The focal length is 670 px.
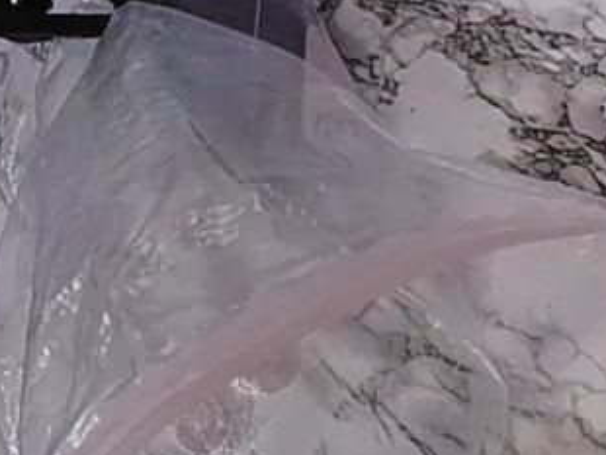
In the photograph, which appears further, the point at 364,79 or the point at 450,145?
the point at 364,79

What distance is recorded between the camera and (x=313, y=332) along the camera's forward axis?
0.24 metres

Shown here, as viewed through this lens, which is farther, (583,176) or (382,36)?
(382,36)

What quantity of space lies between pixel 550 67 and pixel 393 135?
0.215 feet

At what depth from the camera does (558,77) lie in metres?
0.23

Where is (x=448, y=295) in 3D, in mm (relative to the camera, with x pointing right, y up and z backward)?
(49, -23, -222)

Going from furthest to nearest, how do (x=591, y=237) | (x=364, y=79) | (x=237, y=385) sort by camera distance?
(x=364, y=79)
(x=237, y=385)
(x=591, y=237)

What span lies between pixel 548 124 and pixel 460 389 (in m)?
0.10

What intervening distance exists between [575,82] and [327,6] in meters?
0.13

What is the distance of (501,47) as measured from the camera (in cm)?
24.7

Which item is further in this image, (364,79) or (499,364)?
(364,79)

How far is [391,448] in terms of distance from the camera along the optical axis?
8.36 inches

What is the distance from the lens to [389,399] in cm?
22.0

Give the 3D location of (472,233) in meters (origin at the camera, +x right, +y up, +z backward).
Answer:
(0.055, -0.002, -0.214)

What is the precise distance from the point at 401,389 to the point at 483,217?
6.3 centimetres

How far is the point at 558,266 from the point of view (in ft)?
0.67

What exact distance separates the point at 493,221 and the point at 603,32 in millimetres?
85

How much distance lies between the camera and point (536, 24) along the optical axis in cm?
24.1

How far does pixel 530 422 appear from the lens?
19.1cm

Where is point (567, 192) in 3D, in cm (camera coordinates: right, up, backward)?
(8.7, 1.2, -21.2)

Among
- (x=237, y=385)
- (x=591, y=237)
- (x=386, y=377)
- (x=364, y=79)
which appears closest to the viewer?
(x=591, y=237)

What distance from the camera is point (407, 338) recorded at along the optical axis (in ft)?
0.74

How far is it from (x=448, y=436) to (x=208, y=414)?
0.329 feet
